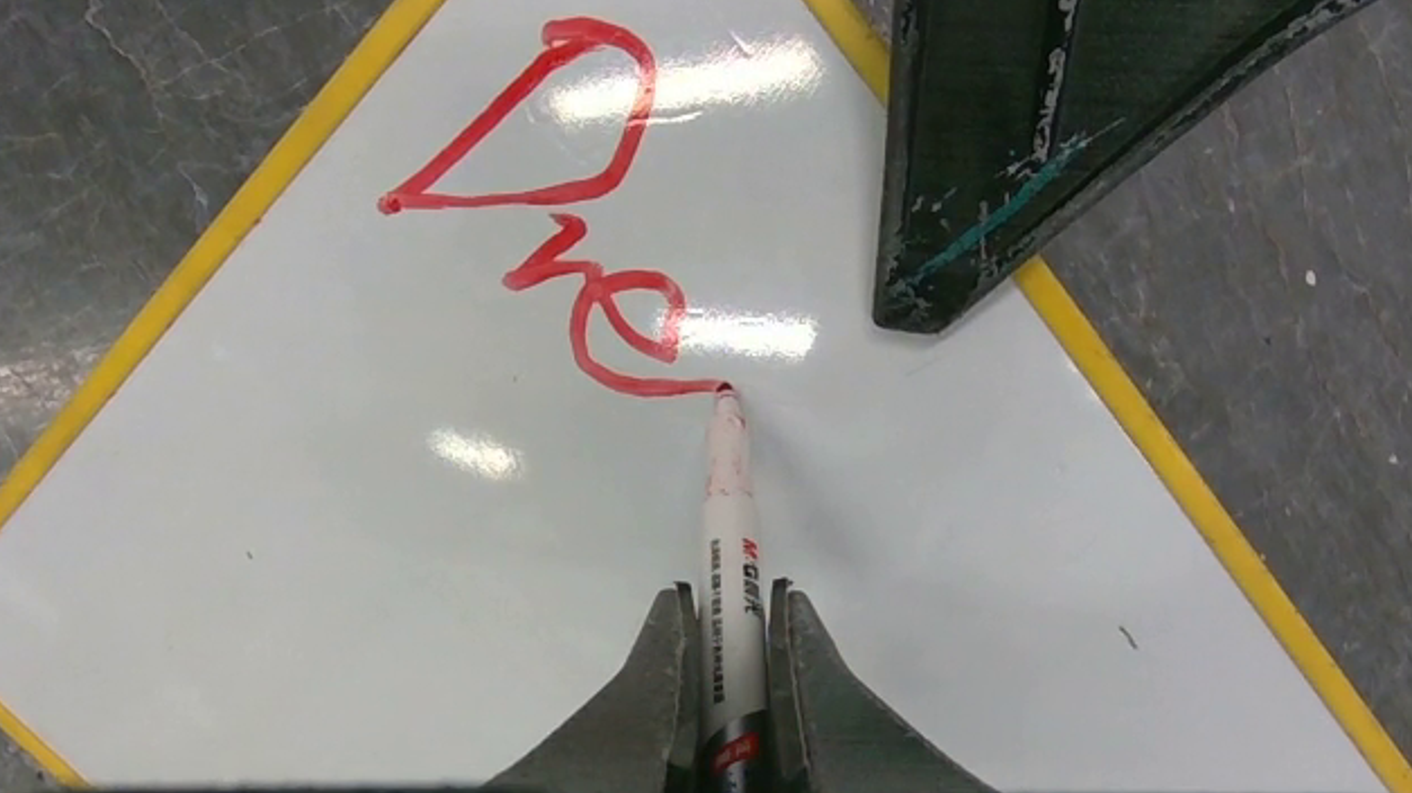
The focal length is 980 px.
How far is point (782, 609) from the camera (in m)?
0.127
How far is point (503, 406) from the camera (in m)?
0.197
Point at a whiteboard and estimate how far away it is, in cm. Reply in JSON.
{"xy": [332, 559], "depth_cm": 21.9}
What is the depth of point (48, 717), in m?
0.253
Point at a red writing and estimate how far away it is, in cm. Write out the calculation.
Location: (577, 34)
Edges: (489, 104), (590, 199)
Apparent span = √((590 − 489)² + (199 − 104)²) = 139 px
Real span ≈ 2.5 cm
Depth = focal length × real span / apparent span = 980 × 2.5 / 139 = 17.6 cm
